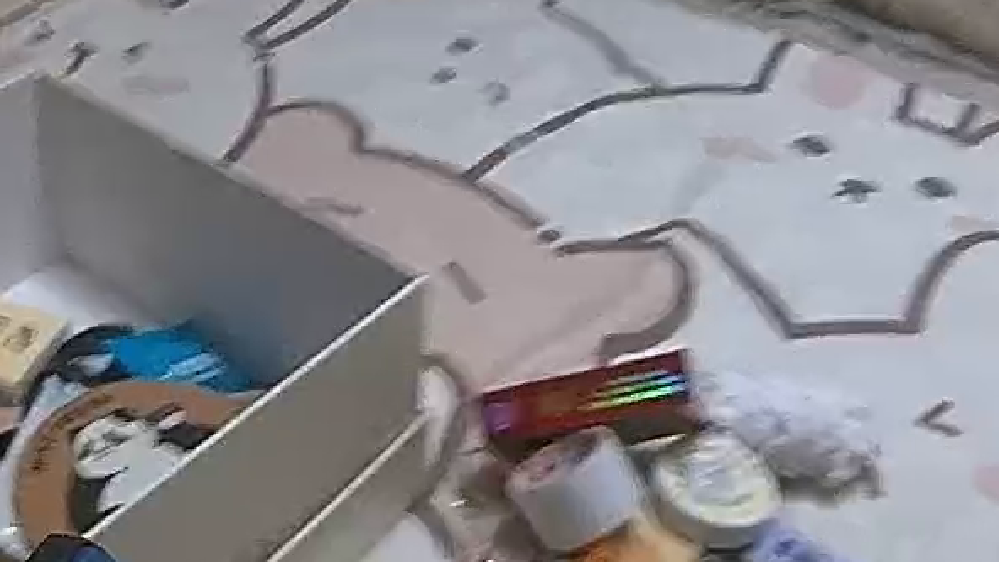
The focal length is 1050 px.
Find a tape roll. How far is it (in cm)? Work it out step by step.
Position in the image: (579, 493)
Edge pixels: (524, 520), (634, 464)
Span in the image = √((634 − 524)² + (520 − 464)²) = 123 px
Actual span ≈ 4.6 cm
Depth = focal length × actual span ÷ span in the image = 1050 × 4.6 ÷ 123 = 39.3 cm
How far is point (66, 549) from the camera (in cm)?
9.9
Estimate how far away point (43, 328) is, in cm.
45.4
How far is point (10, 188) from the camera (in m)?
0.490
